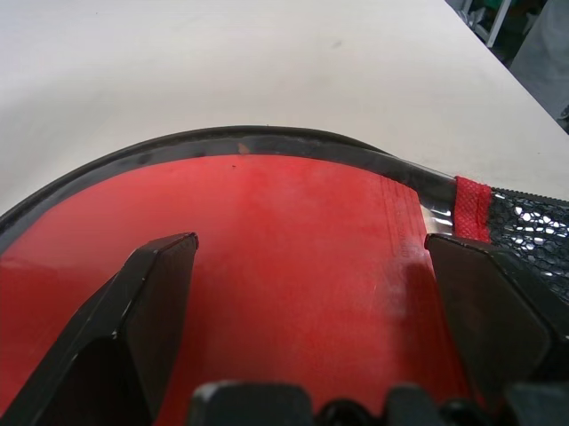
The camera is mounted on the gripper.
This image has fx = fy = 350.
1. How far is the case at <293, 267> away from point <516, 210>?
About 78 mm
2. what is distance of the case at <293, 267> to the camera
About 109 mm
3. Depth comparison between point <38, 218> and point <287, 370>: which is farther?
Point <38, 218>
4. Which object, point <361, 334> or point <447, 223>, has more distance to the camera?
Point <447, 223>
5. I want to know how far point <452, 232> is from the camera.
About 122 mm
